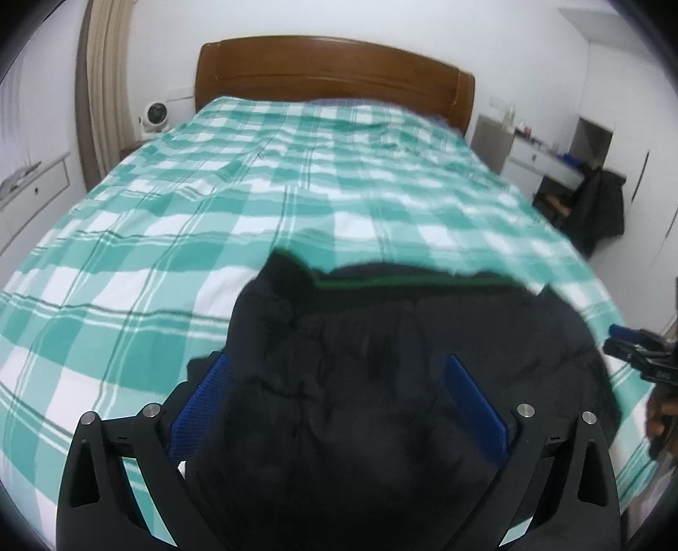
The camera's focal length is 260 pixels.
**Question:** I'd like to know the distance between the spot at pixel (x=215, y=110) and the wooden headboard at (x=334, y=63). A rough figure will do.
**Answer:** Approximately 77 cm.

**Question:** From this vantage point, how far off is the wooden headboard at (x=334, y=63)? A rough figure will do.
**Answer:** Approximately 118 cm.

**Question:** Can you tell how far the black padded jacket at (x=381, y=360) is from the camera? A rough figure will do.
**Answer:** Approximately 20 cm.

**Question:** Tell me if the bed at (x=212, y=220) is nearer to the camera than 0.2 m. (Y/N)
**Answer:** N.

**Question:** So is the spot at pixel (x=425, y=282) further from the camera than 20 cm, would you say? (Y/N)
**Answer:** Y.

